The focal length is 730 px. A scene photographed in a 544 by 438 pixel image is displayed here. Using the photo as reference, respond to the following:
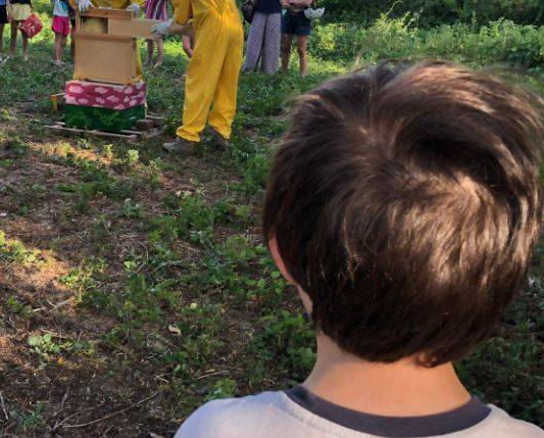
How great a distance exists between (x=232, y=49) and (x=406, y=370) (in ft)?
19.0

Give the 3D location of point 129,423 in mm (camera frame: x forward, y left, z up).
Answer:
(2787, 540, -770)

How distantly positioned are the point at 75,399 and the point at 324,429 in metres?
2.26

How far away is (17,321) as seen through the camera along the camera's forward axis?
3.36 m

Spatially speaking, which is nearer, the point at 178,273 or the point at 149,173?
the point at 178,273

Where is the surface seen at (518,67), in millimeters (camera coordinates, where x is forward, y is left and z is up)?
(1025, -346, 212)

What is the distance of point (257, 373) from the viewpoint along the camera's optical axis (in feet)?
10.1

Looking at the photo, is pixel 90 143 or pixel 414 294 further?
pixel 90 143

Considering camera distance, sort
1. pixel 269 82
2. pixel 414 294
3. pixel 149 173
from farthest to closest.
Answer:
pixel 269 82 → pixel 149 173 → pixel 414 294

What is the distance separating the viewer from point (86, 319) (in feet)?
11.3

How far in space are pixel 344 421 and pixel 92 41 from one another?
245 inches

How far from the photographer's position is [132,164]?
5.77m

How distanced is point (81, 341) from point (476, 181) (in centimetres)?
267

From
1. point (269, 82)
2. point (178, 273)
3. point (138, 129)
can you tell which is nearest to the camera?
point (178, 273)

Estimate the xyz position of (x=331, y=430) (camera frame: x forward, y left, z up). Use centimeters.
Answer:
(82, -7, -23)

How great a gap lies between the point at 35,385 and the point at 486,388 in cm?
181

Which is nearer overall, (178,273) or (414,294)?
(414,294)

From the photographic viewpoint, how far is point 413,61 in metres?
0.99

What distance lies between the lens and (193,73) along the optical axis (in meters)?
6.36

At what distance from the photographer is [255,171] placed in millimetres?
5641

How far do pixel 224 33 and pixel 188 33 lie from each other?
1.40 feet

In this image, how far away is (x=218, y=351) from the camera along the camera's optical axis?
3290mm

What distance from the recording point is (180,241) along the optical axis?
4.45m
